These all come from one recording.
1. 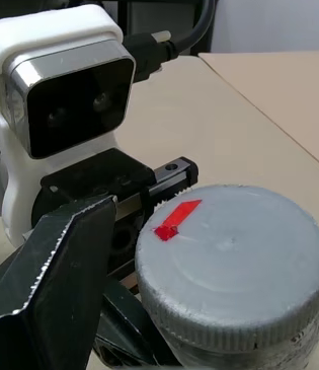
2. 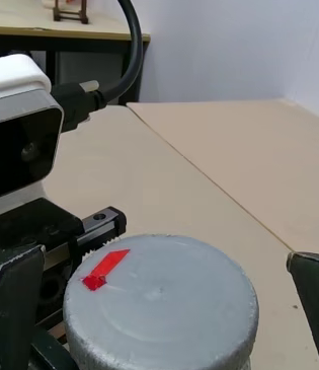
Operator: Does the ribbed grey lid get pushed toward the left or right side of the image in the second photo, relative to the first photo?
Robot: Left
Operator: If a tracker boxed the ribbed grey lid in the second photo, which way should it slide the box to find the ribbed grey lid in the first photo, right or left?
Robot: Right
